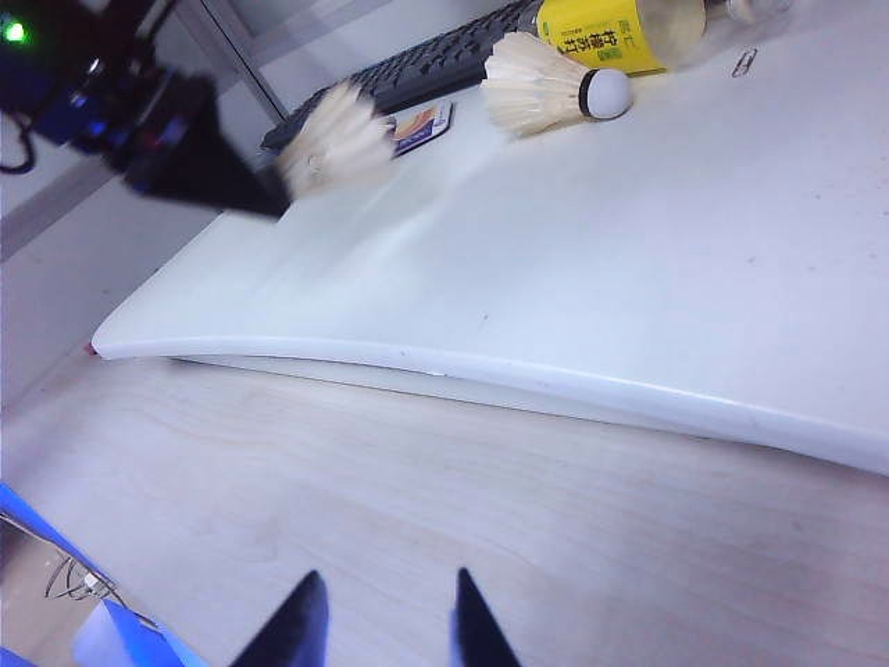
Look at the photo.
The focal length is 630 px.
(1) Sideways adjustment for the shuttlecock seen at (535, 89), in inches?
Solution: 2.0 in to the right
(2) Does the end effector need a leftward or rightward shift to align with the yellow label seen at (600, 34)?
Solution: Right
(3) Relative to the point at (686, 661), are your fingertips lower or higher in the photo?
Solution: Higher
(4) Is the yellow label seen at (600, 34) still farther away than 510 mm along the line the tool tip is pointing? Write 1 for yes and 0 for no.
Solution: 0
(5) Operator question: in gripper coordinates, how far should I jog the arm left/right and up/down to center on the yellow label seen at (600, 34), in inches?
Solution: 3.6 in to the right, then 1.4 in up
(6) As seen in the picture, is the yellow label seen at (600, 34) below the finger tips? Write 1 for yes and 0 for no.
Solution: 0
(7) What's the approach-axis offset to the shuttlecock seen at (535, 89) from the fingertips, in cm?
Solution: Approximately 34.0 cm
